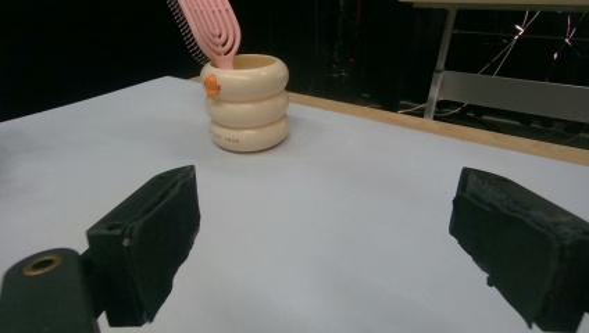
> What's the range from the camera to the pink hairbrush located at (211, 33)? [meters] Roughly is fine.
About 0.34 meters.
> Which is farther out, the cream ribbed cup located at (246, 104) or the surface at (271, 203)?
The cream ribbed cup located at (246, 104).
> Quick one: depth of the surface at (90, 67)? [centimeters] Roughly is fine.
About 81 centimeters.
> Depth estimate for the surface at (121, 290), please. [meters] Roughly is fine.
About 0.06 meters.
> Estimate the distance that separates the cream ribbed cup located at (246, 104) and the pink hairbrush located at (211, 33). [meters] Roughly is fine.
About 0.09 meters.
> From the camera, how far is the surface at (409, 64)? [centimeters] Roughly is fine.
About 167 centimeters.
